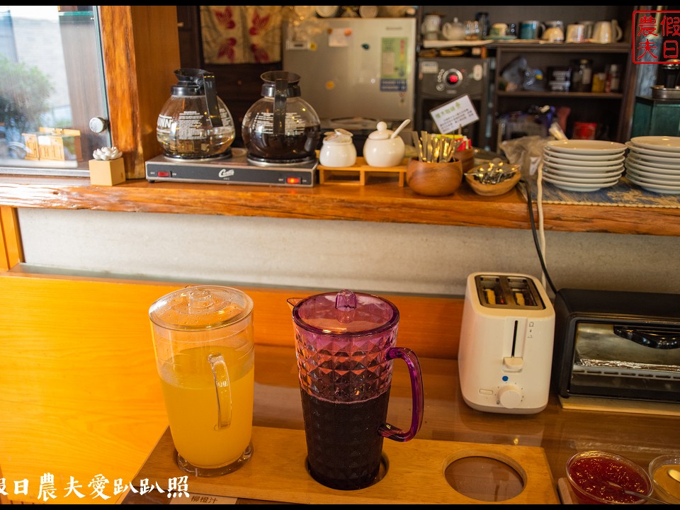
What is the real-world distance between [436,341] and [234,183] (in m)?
0.60

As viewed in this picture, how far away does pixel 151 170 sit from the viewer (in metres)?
1.40

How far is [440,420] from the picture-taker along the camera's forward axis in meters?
1.16

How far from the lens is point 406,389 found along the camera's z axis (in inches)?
49.7

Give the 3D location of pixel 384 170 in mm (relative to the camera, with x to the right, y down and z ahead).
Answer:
(102, -193, 1371)

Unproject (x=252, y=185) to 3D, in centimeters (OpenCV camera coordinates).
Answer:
(-20, -16, 139)

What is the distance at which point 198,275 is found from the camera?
154 cm

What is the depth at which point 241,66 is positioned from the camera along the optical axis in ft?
13.7

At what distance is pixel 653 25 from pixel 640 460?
3.43 ft

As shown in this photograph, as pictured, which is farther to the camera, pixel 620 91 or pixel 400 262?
pixel 620 91

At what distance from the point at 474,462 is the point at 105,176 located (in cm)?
100

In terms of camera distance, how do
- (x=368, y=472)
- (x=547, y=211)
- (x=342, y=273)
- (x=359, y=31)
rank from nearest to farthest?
(x=368, y=472)
(x=547, y=211)
(x=342, y=273)
(x=359, y=31)

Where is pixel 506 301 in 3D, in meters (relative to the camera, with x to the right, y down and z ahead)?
(0.32, 0.09, 1.17)

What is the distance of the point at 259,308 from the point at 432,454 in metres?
0.57

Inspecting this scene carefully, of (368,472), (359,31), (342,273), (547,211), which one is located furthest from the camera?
(359,31)

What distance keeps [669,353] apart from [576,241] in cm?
31

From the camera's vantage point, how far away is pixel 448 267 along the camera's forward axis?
4.71 feet

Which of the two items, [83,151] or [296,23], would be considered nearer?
[83,151]

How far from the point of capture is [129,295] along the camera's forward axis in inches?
57.5

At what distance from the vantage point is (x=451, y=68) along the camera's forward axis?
13.2ft

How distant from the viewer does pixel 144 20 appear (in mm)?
1394

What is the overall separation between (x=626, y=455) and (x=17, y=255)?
1493 mm
